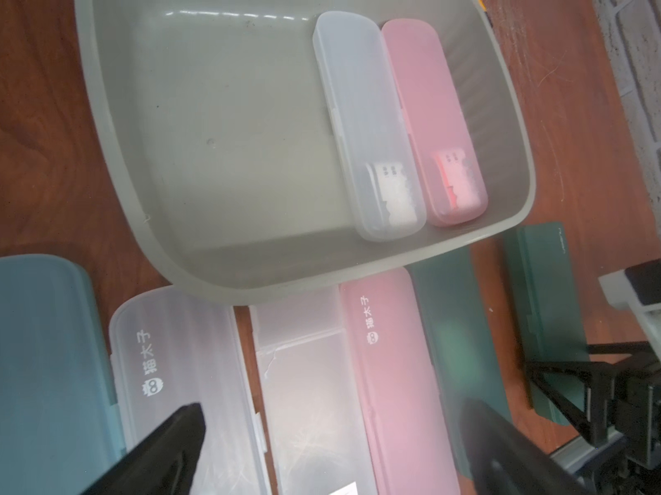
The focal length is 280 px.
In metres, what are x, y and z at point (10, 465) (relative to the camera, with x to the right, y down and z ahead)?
(-0.175, 0.112, 0.151)

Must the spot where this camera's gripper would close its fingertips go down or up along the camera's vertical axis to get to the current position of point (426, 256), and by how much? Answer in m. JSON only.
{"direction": "up", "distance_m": 0.046}

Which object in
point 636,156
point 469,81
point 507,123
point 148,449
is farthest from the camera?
point 636,156

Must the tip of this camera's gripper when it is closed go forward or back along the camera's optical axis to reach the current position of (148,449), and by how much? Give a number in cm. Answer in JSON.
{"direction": "back", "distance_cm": 2.5}

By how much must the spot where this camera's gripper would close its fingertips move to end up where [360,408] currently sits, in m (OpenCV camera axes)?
(0.023, 0.071, 0.129)

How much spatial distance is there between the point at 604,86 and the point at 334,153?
0.565m

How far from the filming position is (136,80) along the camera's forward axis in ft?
0.689

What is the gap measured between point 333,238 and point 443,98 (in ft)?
0.639

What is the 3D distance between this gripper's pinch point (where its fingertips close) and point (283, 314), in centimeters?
12.7

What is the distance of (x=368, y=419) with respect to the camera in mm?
224

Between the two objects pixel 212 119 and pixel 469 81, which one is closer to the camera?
pixel 212 119

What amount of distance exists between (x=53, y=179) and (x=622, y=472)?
607mm

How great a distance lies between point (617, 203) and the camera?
0.437m

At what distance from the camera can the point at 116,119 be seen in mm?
161

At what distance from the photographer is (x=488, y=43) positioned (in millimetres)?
294

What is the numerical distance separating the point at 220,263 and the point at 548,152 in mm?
461

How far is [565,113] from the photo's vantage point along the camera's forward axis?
1.412 ft

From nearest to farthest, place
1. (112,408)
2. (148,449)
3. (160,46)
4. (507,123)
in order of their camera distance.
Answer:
(148,449)
(112,408)
(160,46)
(507,123)

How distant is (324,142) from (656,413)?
33.2 centimetres

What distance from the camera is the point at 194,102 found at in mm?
228

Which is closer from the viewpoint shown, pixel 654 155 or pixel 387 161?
pixel 387 161

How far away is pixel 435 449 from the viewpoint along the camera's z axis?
0.240 m

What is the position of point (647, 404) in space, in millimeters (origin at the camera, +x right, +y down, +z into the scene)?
(236, 110, 199)

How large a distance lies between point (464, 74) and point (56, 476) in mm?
461

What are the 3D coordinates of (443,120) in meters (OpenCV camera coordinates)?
(0.121, -0.126, 0.297)

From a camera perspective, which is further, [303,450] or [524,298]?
[524,298]

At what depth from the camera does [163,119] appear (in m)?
0.218
